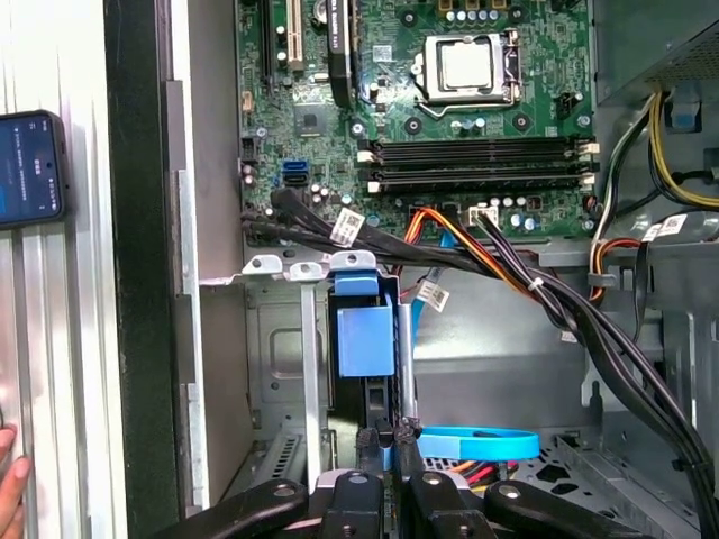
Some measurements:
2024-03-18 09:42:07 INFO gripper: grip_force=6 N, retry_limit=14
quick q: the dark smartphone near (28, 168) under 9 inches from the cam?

No

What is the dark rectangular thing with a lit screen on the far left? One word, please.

Smartphone

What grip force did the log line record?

6 N

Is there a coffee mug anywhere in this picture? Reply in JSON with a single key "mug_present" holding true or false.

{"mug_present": false}

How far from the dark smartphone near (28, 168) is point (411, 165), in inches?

10.6 inches

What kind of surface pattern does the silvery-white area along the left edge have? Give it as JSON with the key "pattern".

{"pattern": "long parallel ridges"}

